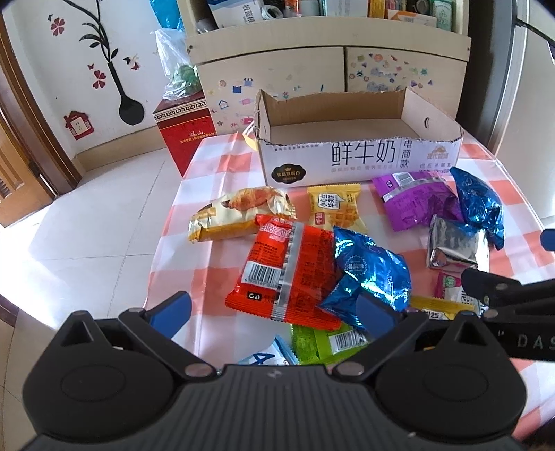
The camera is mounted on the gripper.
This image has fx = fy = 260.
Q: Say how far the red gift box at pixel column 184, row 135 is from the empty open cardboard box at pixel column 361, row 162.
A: Straight line: 22.0 in.
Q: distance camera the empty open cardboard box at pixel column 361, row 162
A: I'd estimate 12.1 in.
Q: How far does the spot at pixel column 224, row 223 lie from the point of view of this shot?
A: Depth: 10.6 in.
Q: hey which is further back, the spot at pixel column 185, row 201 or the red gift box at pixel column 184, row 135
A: The red gift box at pixel column 184, row 135 is more distant.
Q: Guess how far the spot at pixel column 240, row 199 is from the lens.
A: Close to 11.1 in.
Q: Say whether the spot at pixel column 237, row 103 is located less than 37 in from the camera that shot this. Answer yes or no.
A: yes
